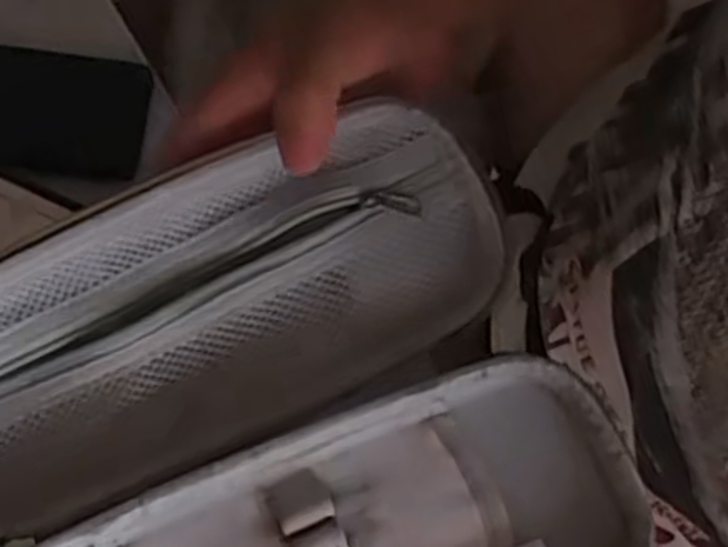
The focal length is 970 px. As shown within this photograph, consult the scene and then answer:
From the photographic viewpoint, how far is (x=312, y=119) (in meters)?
0.328

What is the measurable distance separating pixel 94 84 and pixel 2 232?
0.401 ft

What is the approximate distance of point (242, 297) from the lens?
36.2cm

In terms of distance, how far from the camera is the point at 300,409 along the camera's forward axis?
0.354 m

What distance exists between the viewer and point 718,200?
316 millimetres

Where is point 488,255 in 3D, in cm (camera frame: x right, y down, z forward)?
(4.7, -0.6, 37.4)

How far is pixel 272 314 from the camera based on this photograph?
1.206 feet

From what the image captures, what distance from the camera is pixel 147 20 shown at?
0.881 meters

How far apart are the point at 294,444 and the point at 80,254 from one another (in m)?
0.106

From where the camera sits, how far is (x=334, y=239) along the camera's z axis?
371 mm

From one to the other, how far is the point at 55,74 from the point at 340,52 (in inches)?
13.49

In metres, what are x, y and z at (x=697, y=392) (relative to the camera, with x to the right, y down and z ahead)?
(0.116, 0.042, 0.342)

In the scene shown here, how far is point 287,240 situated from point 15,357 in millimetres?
110

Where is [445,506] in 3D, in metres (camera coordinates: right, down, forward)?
(0.028, 0.082, 0.340)

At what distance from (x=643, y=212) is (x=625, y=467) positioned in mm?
92

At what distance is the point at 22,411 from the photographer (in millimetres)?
350

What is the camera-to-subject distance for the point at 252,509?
334mm
